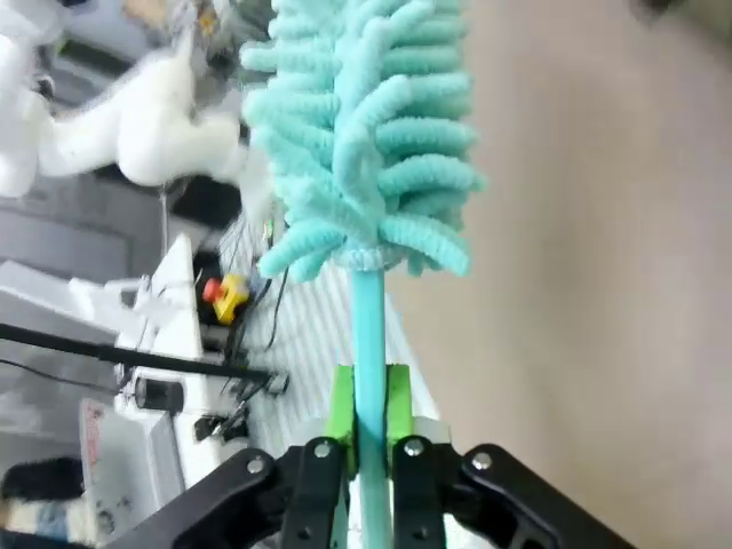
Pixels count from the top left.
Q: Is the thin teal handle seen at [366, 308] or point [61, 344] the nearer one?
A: the thin teal handle seen at [366, 308]
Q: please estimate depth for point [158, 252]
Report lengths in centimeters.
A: 362.2cm
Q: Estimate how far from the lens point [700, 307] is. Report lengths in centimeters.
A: 25.2cm
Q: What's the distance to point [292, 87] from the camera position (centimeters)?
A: 10.5cm
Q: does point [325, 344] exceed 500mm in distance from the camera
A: yes
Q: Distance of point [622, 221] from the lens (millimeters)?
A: 309mm
